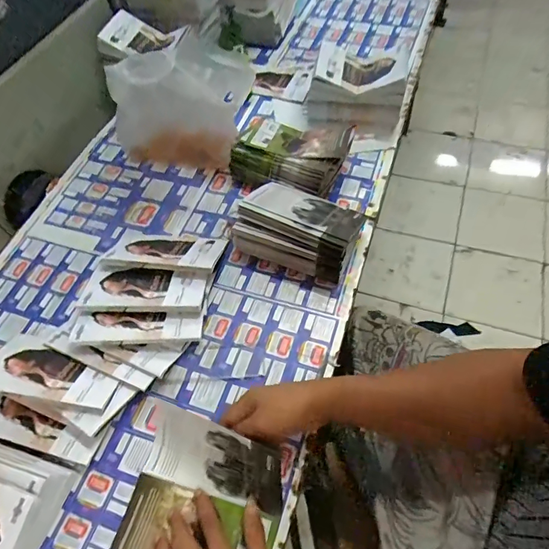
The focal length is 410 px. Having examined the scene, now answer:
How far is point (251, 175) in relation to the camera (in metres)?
0.739

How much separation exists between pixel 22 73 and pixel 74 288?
491 mm

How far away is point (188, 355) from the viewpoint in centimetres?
58.9

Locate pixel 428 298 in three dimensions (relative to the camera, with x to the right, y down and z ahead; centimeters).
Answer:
(52.6, 8.4, 140.4)

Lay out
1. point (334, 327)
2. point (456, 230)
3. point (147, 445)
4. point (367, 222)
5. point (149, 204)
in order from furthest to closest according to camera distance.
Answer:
point (456, 230)
point (149, 204)
point (367, 222)
point (334, 327)
point (147, 445)

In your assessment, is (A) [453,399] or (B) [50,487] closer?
(A) [453,399]

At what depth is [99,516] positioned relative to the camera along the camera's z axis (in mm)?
493

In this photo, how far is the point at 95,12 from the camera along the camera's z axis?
2.784 feet

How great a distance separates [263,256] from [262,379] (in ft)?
0.635

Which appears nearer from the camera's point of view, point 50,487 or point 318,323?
point 50,487

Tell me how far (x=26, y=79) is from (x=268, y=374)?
2.579 ft

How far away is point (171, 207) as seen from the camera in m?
0.746

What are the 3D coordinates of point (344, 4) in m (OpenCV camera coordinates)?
(0.183, -0.700, 1.067)

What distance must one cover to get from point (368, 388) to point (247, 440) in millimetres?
146

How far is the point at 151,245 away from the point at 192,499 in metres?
0.377

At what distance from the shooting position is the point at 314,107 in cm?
82.9

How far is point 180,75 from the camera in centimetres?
61.4

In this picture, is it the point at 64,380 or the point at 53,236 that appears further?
the point at 53,236

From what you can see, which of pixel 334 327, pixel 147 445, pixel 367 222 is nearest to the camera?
pixel 147 445

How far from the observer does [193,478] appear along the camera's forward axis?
502mm

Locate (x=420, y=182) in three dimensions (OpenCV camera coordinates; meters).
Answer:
(0.608, -0.384, 1.710)

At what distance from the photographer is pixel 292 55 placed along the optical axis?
0.965 metres

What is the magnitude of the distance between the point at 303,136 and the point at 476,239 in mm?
1017
